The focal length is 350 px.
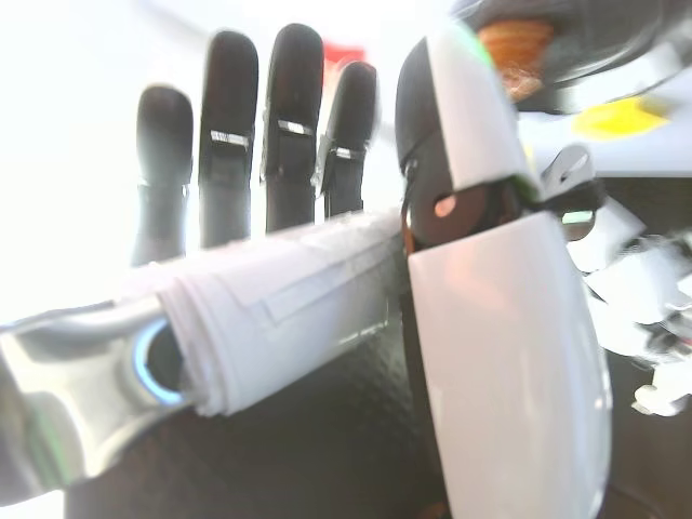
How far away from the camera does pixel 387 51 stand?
9.33 inches

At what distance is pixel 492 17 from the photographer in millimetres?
176

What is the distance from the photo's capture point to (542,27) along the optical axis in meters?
0.180

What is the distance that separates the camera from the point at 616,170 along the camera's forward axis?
47.1 cm

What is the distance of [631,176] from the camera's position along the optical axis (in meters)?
0.496

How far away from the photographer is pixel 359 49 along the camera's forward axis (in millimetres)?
237

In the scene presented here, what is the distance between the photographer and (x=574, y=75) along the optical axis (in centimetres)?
21.8

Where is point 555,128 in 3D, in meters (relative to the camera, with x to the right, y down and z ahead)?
(0.209, -0.152, 0.338)

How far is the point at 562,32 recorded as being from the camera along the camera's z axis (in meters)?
0.182

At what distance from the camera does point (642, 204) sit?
0.508 metres
